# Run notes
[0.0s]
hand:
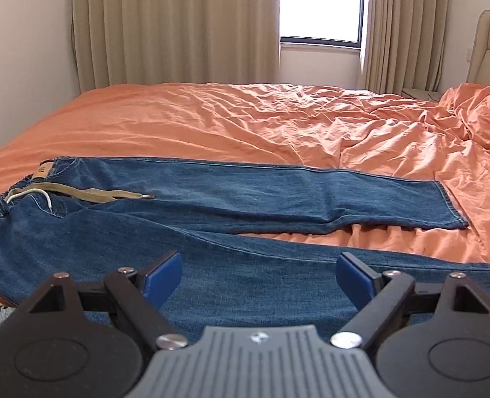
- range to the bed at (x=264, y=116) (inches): 35
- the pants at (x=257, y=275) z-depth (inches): 15
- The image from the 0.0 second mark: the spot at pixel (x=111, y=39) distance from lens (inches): 61
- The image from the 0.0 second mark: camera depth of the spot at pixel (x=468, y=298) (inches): 3
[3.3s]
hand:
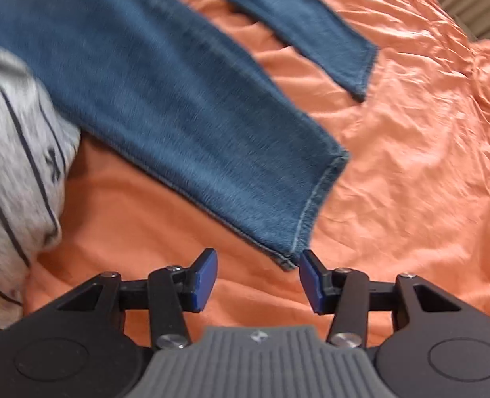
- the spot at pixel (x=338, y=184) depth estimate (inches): 13
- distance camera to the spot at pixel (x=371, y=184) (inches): 14
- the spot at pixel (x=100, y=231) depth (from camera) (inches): 9
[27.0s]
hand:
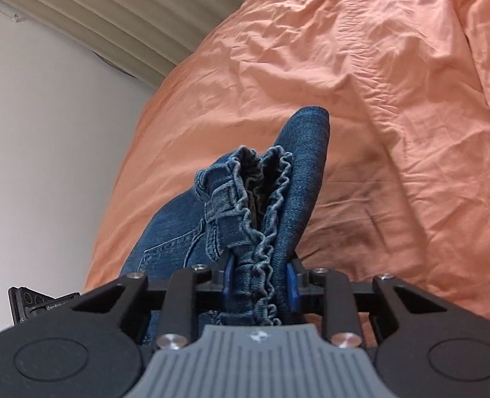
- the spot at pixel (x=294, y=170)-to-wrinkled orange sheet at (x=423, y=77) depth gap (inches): 3
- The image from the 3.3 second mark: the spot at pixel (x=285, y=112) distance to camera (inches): 12
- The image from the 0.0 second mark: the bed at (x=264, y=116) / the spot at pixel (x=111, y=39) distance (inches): 54
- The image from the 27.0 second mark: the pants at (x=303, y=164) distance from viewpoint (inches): 5
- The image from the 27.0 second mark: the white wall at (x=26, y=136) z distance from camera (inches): 45
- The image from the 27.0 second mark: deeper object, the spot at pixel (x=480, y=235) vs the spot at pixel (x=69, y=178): spot at pixel (x=69, y=178)
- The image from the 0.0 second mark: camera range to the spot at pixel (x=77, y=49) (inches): 62
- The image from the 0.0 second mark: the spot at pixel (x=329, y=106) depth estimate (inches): 39
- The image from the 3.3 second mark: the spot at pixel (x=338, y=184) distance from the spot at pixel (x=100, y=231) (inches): 10
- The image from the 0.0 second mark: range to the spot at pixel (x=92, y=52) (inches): 64
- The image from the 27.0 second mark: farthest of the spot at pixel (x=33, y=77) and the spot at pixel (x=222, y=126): spot at pixel (x=33, y=77)
